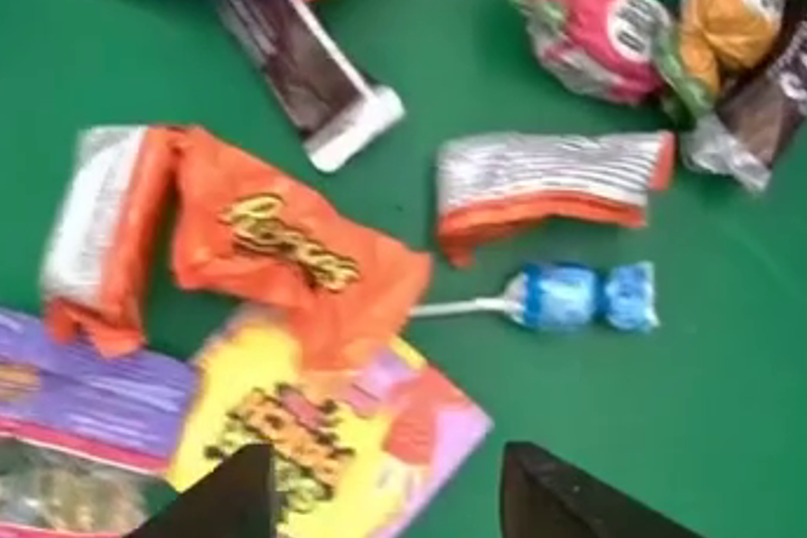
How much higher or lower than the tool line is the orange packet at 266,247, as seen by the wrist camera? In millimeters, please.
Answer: 7 millimetres up
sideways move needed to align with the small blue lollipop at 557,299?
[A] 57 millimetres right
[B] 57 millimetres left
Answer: [A] 57 millimetres right
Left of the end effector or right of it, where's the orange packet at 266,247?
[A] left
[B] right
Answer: [A] left
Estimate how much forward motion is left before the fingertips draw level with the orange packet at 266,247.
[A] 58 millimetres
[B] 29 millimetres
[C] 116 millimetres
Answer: [C] 116 millimetres
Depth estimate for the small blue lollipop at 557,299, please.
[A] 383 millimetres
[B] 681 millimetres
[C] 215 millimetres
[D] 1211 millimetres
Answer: [C] 215 millimetres
